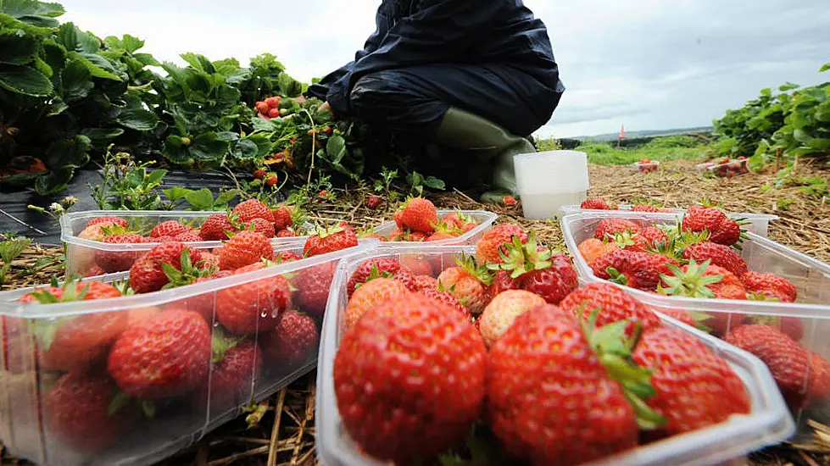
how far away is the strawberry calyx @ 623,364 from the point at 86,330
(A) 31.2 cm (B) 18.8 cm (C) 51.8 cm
(B)
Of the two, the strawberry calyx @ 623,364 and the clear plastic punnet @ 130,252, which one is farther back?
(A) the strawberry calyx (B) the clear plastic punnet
(B)
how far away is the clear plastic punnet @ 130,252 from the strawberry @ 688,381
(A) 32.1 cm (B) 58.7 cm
(A)
